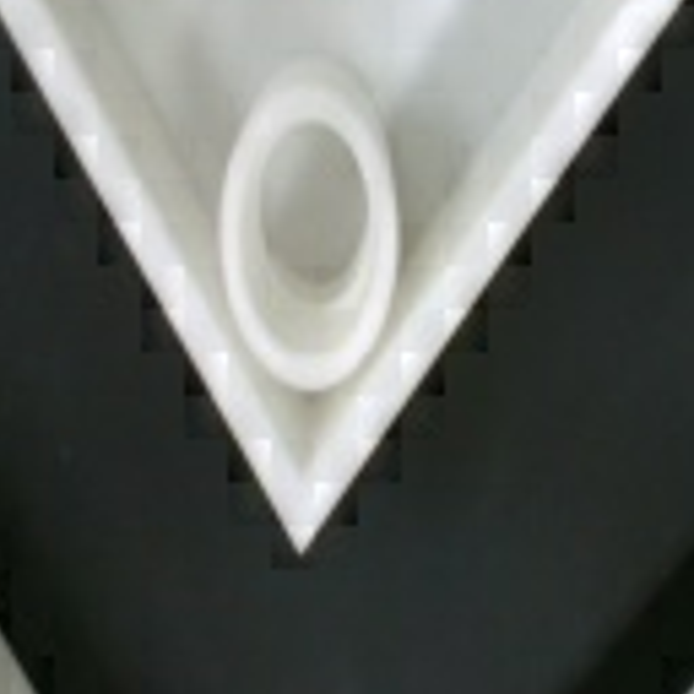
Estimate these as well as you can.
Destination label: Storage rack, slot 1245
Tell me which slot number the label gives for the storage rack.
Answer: The label gives slot 1245.
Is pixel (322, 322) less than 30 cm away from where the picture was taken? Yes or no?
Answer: Yes
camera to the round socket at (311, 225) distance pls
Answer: 18.6 cm from the camera.
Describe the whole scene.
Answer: A white, raised-edged object comes to a point in a V shape, seen from above. A white, hollow, tube-like piece with an oval-looking opening sits inside near the point. The area around it is dark and mostly plain.
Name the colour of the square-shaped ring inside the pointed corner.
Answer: It's rounded, not square; it's white.
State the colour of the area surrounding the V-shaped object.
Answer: Dark grey, almost black.
